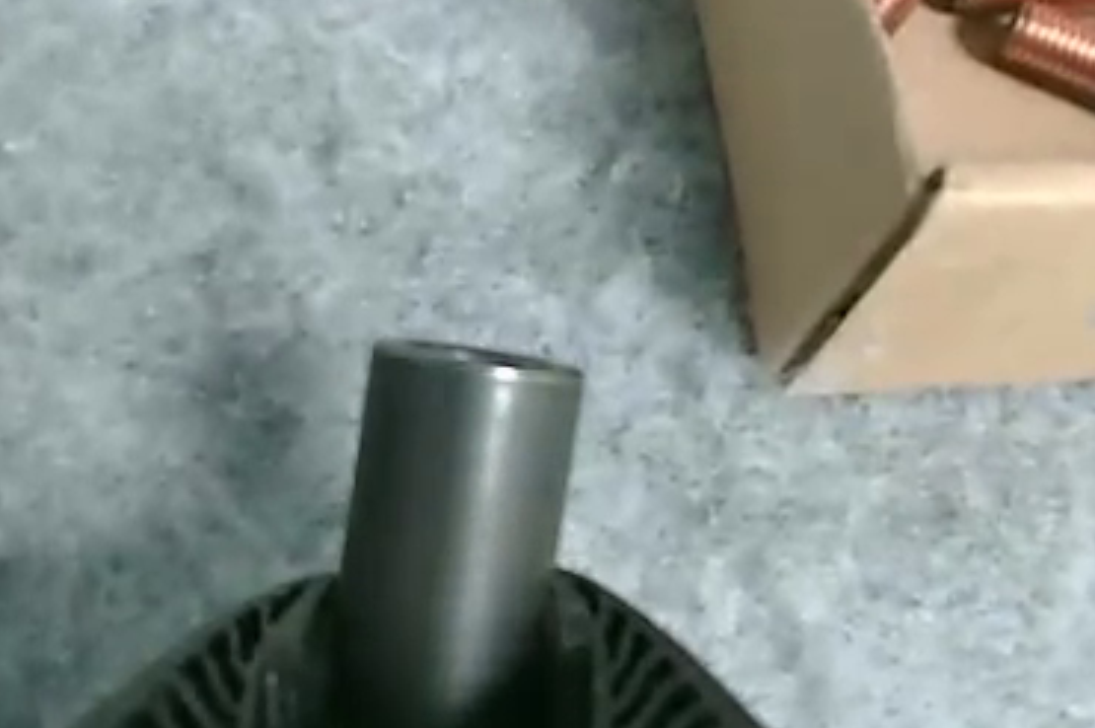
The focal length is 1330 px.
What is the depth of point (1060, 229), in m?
0.14
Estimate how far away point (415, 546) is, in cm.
11.4
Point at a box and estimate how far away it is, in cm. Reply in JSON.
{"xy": [794, 36], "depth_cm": 15.9}
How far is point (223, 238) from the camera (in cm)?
16.8
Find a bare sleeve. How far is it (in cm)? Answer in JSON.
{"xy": [454, 540], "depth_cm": 11.4}
